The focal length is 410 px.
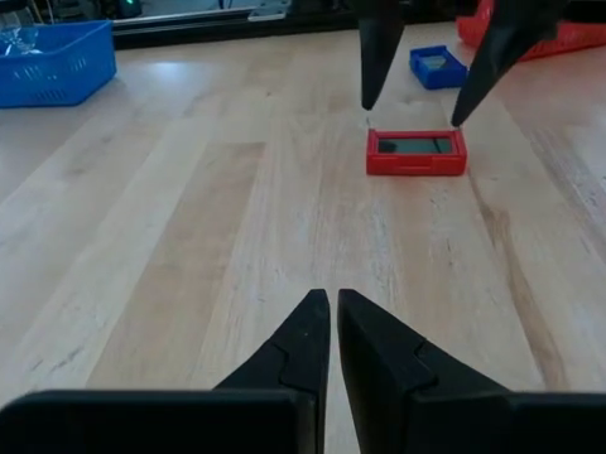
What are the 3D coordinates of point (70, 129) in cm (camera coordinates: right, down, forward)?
(-22.1, -9.3, 38.0)

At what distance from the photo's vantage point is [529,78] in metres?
0.361

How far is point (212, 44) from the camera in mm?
537

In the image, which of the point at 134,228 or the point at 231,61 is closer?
the point at 134,228

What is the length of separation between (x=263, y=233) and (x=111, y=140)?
20.0 cm

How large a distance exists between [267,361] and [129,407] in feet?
0.111

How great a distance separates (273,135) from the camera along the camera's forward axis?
32.8 cm

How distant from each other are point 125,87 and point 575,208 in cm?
43.5

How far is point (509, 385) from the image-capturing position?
0.157m

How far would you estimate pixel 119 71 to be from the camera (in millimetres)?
495

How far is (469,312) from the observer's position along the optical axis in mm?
183

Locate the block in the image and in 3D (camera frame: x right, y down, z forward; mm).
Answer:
[415, 150], at (73, -50, 269)

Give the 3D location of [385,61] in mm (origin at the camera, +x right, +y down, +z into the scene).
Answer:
(57, -116, 287)

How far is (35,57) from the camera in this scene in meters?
0.384

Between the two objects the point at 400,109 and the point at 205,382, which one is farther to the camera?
the point at 400,109

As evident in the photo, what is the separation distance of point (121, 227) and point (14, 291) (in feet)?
0.222

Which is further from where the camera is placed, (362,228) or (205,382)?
(362,228)

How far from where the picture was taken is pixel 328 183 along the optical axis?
0.885ft
